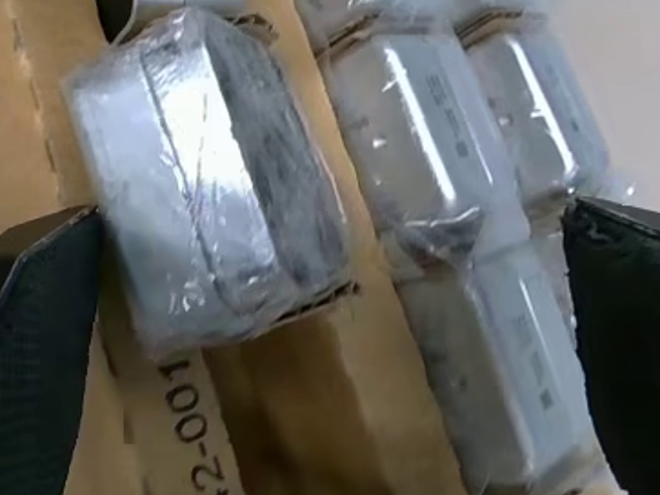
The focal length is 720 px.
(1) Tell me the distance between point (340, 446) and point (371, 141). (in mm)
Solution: About 55 millimetres apart.
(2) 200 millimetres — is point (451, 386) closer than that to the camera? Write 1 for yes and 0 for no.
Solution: 1
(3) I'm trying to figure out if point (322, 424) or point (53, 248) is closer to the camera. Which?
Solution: Point (53, 248), by the look of it.
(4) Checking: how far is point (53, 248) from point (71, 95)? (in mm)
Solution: 30 millimetres
